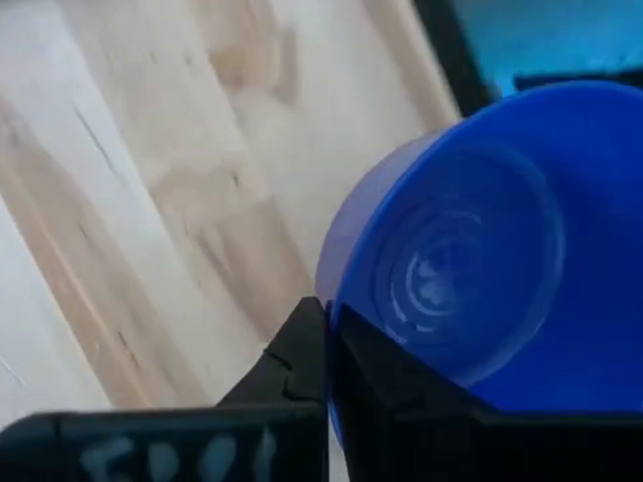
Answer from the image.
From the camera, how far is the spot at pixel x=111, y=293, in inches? 6.2
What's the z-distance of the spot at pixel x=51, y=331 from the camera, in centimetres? 14.9
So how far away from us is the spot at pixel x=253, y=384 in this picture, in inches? 2.5
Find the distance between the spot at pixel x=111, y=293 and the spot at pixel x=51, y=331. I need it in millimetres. 24
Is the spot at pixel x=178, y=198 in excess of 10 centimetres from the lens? Yes
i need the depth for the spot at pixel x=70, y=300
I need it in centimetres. 15.2
